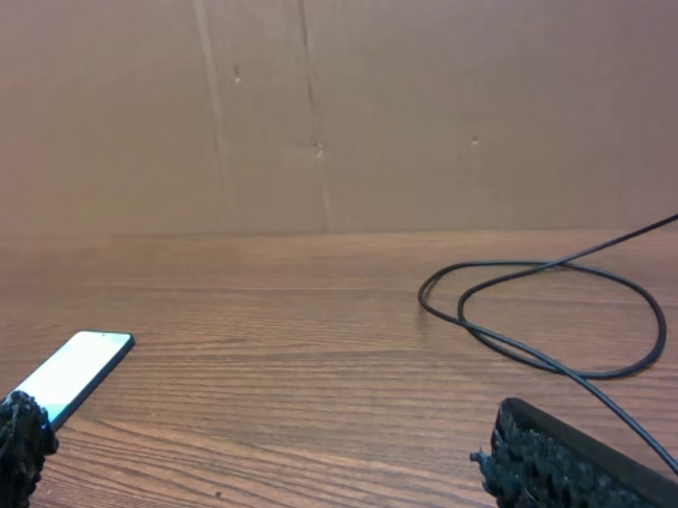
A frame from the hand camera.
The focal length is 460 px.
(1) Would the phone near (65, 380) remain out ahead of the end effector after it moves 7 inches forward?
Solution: Yes.
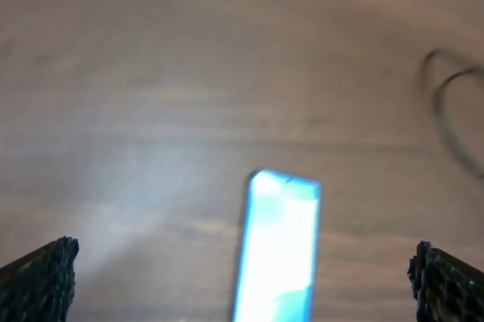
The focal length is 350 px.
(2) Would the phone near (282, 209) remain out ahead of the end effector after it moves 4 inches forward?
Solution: Yes.
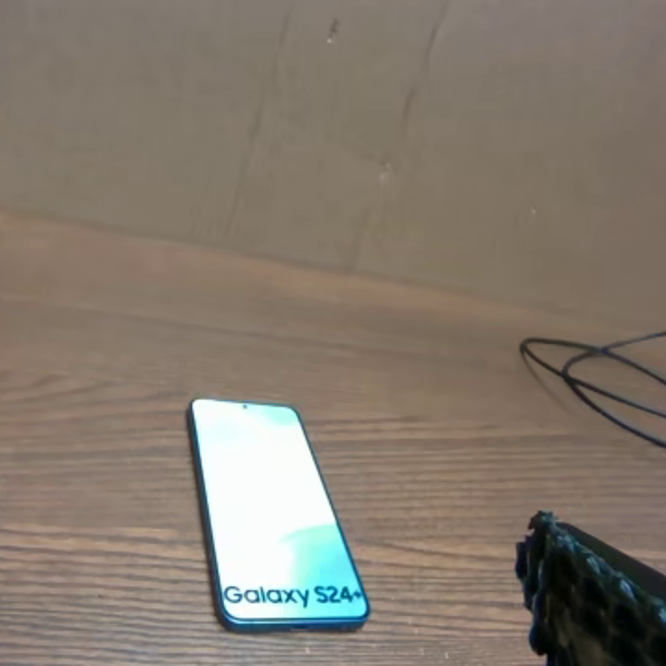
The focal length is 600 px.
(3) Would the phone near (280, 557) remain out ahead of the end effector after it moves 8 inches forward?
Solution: No.
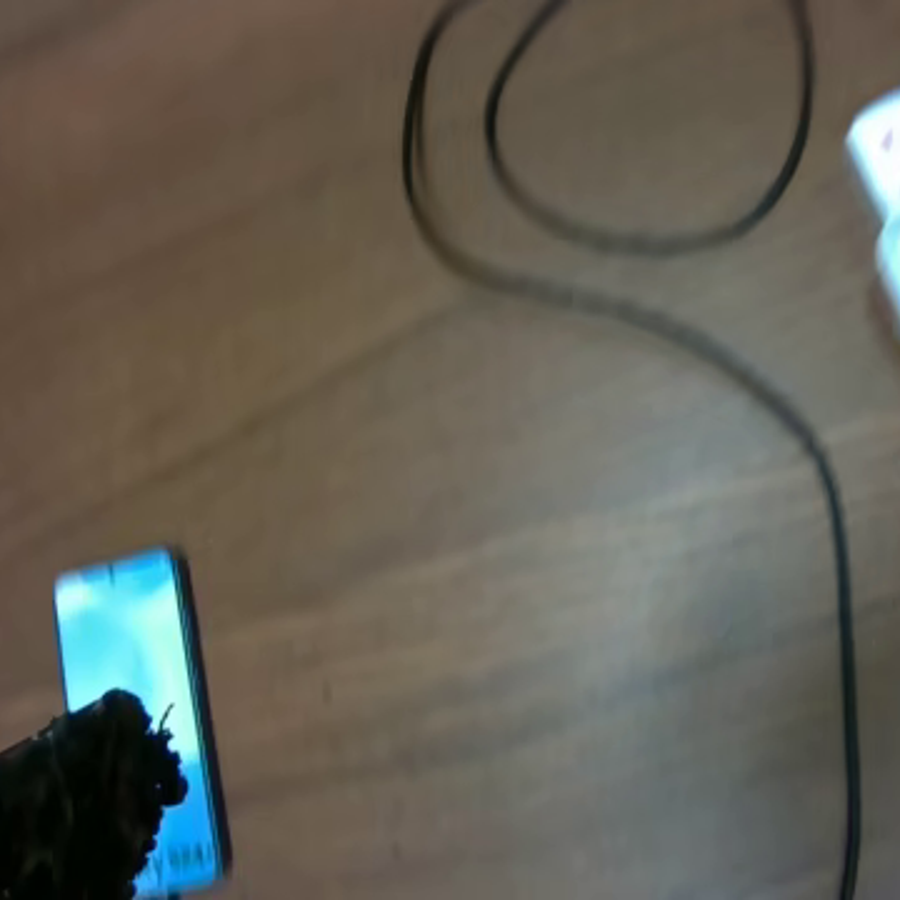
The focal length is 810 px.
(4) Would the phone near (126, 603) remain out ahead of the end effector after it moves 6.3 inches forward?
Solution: Yes.
